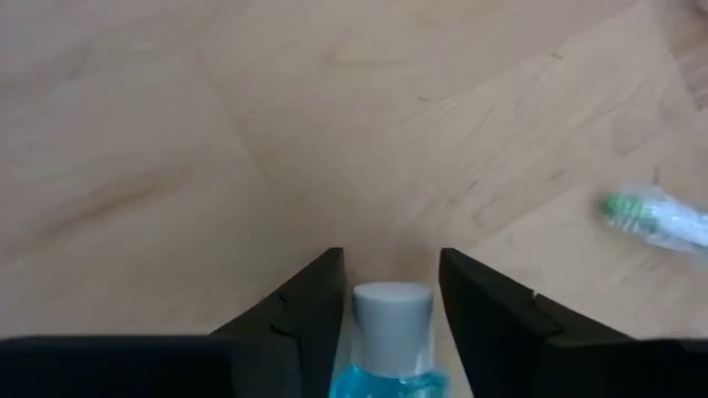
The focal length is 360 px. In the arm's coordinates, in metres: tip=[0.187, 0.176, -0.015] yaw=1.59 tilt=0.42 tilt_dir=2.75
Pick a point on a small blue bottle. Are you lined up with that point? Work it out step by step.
Small blue bottle: at (386, 331)
Spot straight below the gripper: (390, 262)
Error right in the image ≈ -0.007 m
Error up in the image ≈ -0.013 m
Image right, in the arm's axes = (cos(yaw), sin(yaw)) = (cos(1.59), sin(1.59)) = (-0.019, 1.000)
Image up, in the arm's axes = (-sin(yaw), cos(yaw)) = (-1.000, -0.019)
Move = error right × image right + error up × image up = -0.007 × (-0.019, 1.000) + (-0.013) × (-1.000, -0.019) = (0.013, -0.007) m
Goal = tip + move = (0.187, 0.176) + (0.013, -0.007) = (0.200, 0.169) m
Distance to move = √(0.013² + (-0.007)²) = 0.015 m
Lined up (within 0.02 m)? 0.015 < 0.02, so yes
